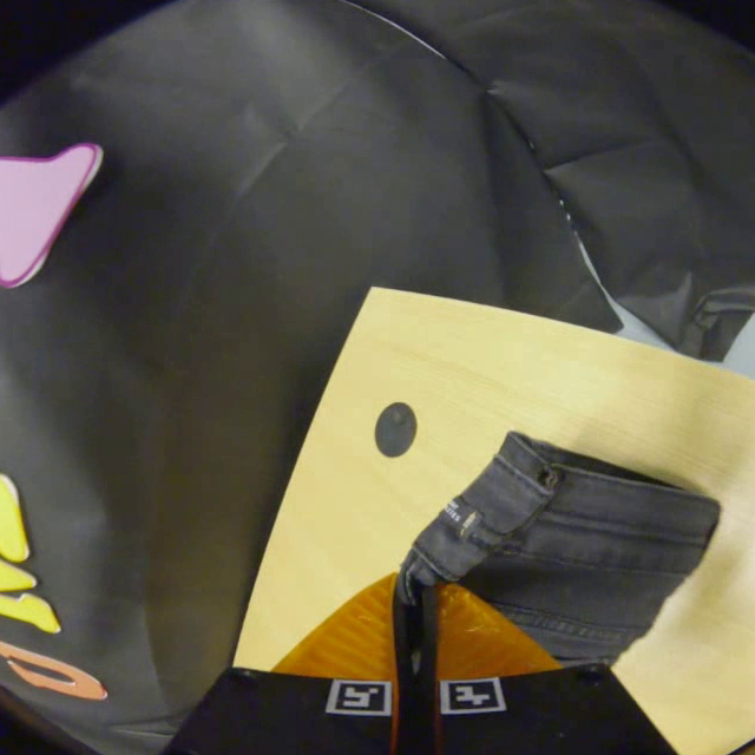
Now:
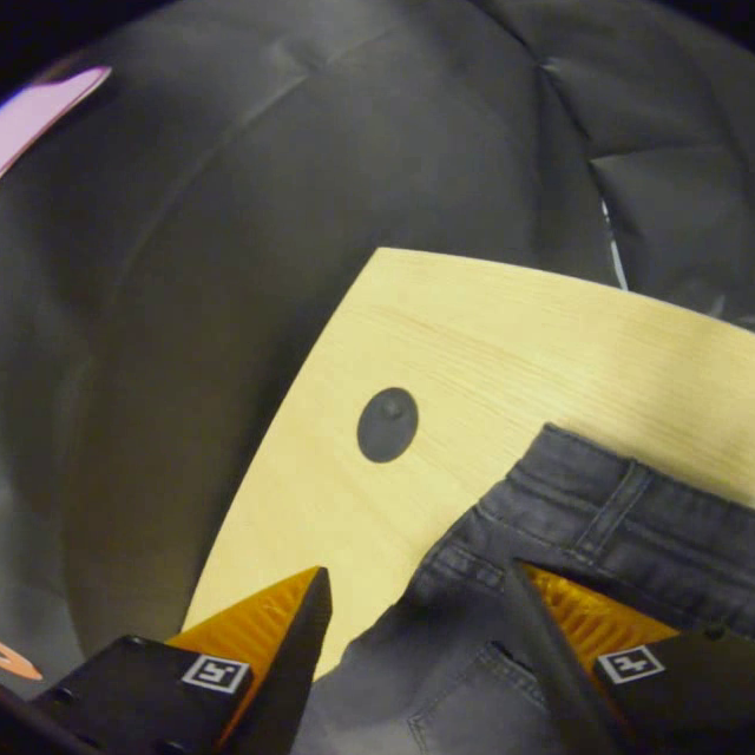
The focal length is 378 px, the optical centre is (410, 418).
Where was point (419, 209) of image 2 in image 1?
[399, 249]
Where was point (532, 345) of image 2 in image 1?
[490, 364]
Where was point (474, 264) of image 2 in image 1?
[446, 301]
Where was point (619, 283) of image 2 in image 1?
[590, 279]
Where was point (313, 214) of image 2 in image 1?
[314, 267]
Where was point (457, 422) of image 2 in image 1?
[447, 426]
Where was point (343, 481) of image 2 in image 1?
[368, 472]
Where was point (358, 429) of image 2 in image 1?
[374, 434]
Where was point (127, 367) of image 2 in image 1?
[188, 405]
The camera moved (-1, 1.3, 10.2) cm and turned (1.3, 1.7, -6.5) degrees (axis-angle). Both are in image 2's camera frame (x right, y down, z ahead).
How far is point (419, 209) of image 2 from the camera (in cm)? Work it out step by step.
In image 1: (399, 249)
Lens distortion: too large to triangulate
Estimated depth ≈ 34.2 cm
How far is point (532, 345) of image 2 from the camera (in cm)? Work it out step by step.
In image 1: (490, 364)
Lens distortion: too large to triangulate
Estimated depth ≈ 21.8 cm
